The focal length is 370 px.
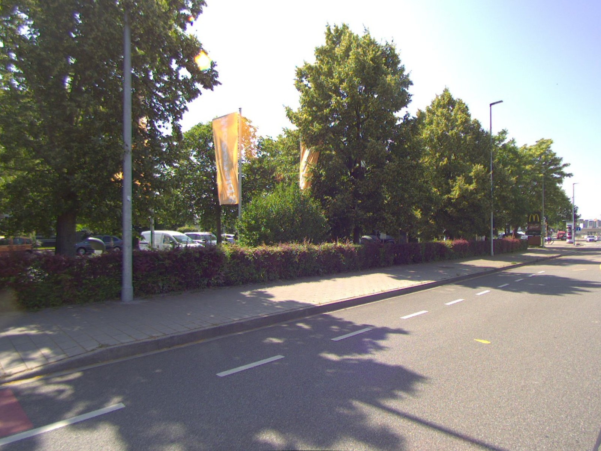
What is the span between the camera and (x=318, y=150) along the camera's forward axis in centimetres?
1764

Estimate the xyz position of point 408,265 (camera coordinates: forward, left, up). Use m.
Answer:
(15.30, -4.51, -1.59)

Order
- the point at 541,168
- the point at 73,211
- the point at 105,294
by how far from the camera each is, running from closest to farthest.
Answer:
the point at 105,294
the point at 73,211
the point at 541,168

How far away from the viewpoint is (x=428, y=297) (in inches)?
347

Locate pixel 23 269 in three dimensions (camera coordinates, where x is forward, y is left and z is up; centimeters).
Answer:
(652, 480, -73)

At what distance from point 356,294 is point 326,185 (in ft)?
28.4

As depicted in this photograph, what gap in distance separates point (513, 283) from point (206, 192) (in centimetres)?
1361

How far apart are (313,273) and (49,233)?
24.3 ft

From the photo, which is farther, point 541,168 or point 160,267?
point 541,168

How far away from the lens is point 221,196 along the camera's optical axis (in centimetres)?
1525

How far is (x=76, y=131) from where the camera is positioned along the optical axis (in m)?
7.64

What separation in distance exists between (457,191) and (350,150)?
34.6 ft

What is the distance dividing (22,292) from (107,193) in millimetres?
2478

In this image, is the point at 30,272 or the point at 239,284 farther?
the point at 239,284

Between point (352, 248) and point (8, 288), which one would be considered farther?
point (352, 248)

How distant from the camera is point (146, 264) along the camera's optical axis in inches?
319

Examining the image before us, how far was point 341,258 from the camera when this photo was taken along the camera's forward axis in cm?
1304

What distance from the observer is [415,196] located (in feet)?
58.9

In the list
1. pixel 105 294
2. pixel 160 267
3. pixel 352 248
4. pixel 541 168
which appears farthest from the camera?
pixel 541 168

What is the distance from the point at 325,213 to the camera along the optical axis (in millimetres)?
15652

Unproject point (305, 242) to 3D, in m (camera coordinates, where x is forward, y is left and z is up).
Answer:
(12.09, -0.17, -0.52)

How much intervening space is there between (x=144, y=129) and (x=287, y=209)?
5.71m

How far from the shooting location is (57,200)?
826 centimetres
